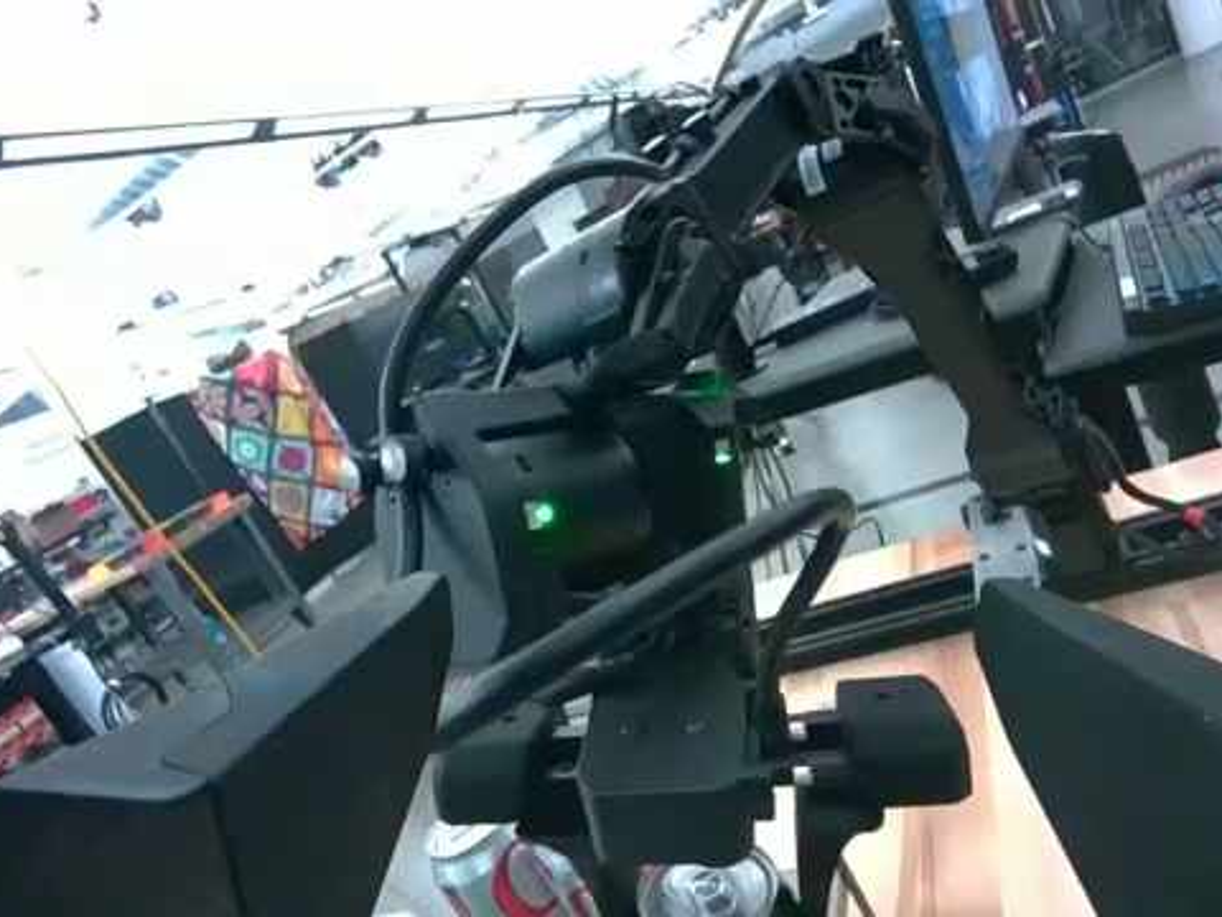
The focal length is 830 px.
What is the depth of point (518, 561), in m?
0.215
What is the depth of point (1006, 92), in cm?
121.6
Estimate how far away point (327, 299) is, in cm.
503.6
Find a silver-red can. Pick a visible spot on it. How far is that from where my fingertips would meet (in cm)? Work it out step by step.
Where the fingertips would meet: pixel (717, 610), depth ≈ 11.0 cm
Silver-red can: pixel (490, 869), depth ≈ 41.0 cm
Ahead = object depth − fingertip depth = 41.0 − 11.0 = 30.0 cm
Right of the fingertips ≈ -8.6 cm
Down from the fingertips ≈ 18.3 cm
Total distance = √(ahead² + right² + down²) = √(30.0² + (-8.6)² + 18.3²) = 36.2 cm
